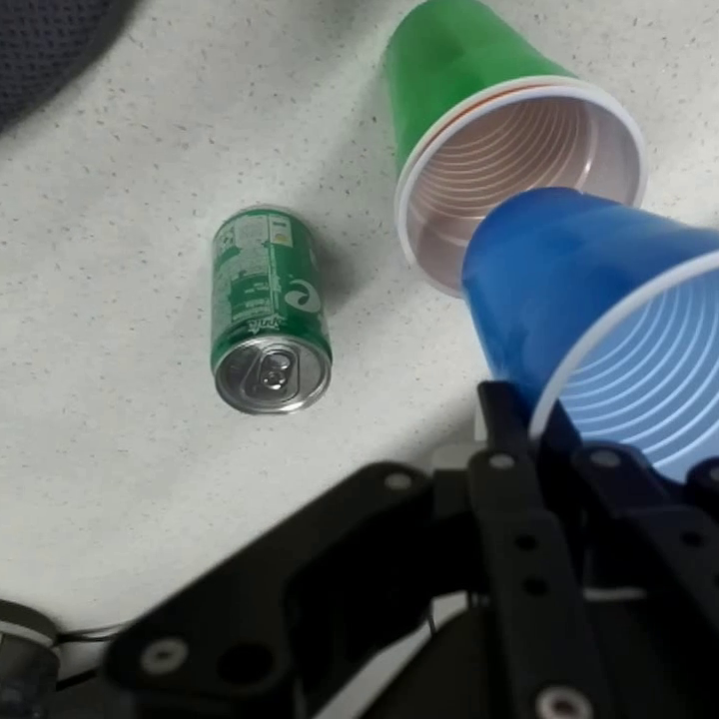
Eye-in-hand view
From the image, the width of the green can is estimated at 54 mm.
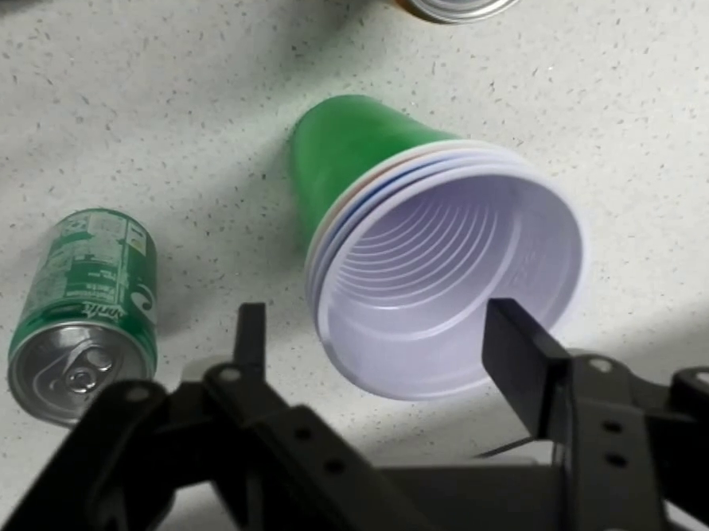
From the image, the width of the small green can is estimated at 57 mm.
